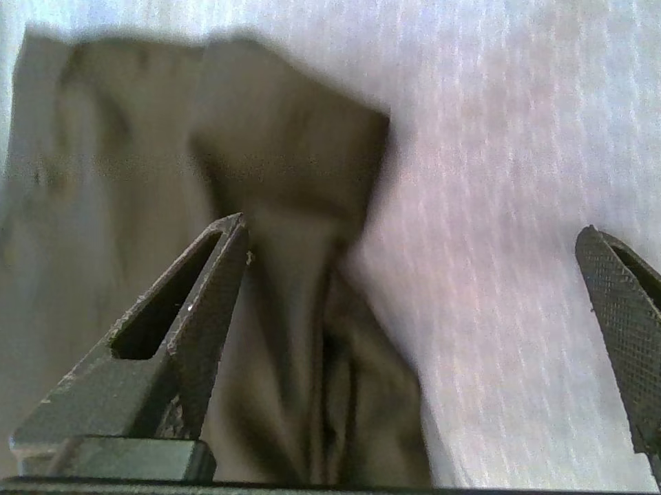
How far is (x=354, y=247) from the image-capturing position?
146 mm

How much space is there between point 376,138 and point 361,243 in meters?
0.034

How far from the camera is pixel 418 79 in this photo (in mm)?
136

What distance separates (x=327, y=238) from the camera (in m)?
0.140

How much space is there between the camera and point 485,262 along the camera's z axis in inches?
5.20

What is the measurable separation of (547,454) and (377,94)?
12.4 cm

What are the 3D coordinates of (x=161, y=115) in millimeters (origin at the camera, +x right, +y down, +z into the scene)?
(-59, -47, 163)

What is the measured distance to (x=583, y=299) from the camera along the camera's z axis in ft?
0.398

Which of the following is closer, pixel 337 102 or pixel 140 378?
pixel 140 378

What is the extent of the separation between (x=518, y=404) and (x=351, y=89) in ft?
0.373

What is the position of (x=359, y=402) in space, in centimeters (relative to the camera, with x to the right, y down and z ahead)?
(1.0, 5.3, 15.1)

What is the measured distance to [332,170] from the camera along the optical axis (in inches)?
5.47

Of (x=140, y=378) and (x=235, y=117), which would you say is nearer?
(x=140, y=378)

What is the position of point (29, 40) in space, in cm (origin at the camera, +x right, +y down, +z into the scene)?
(-11.5, -8.0, 18.2)

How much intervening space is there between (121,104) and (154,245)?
0.052m

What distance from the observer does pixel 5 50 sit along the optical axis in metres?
0.202

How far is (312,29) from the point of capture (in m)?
0.152

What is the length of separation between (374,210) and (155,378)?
3.50 inches

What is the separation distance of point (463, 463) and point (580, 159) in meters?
0.101

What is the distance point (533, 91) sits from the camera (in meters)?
0.122
